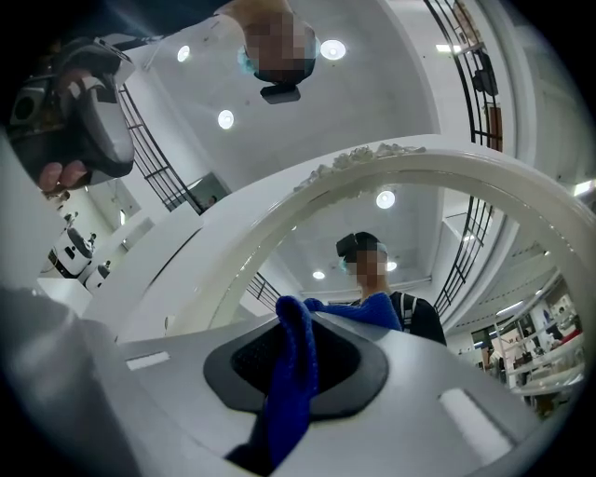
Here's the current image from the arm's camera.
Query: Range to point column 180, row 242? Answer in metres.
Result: 0.874
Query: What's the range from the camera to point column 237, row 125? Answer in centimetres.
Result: 313.9
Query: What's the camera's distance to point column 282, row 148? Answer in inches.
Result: 140.2
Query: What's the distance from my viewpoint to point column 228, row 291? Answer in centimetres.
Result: 21.0
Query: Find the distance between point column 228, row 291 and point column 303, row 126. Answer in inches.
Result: 164.9
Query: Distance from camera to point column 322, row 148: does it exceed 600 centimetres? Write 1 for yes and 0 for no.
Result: 0
